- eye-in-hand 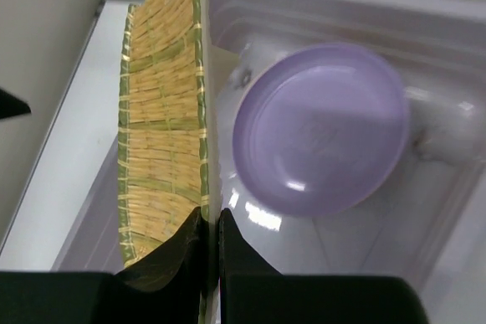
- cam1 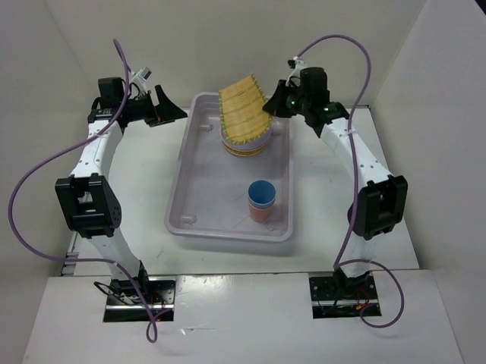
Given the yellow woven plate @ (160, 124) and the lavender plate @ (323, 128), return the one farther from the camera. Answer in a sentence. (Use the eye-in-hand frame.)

The lavender plate is further away.

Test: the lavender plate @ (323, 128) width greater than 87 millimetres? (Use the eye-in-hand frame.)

Yes

